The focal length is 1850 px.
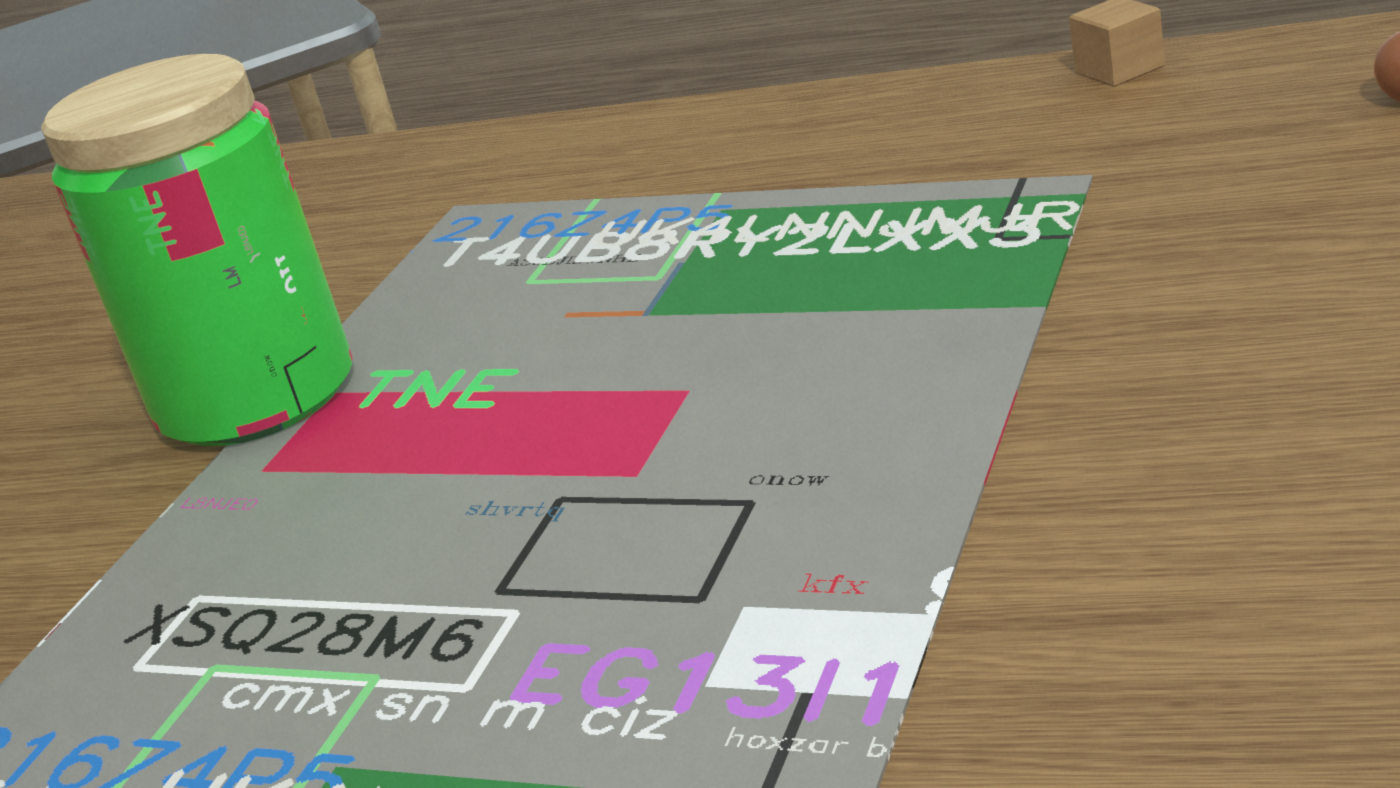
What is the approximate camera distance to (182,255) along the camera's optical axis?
646mm

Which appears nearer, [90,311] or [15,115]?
[90,311]

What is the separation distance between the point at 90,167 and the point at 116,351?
0.560 feet

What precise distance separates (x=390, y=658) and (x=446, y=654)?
1.8 cm

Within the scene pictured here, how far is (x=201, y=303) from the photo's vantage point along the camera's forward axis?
2.149 ft

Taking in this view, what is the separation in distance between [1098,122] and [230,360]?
0.372 meters

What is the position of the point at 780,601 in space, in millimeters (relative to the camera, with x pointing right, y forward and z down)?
(23, 536, 60)

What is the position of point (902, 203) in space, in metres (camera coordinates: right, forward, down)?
(0.082, 0.751, -0.077)

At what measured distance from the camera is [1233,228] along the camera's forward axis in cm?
67.8

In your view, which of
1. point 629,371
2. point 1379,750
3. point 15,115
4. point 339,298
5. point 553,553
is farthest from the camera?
point 15,115

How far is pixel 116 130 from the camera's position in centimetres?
62.7

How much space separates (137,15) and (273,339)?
4.423ft

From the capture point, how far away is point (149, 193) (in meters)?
0.634

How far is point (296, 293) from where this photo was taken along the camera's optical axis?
2.217ft

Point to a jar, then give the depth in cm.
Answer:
(198, 248), 64.6 cm

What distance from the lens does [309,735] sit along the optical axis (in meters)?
0.527

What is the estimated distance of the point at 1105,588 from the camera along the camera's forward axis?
51.3 cm

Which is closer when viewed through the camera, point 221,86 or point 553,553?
point 553,553
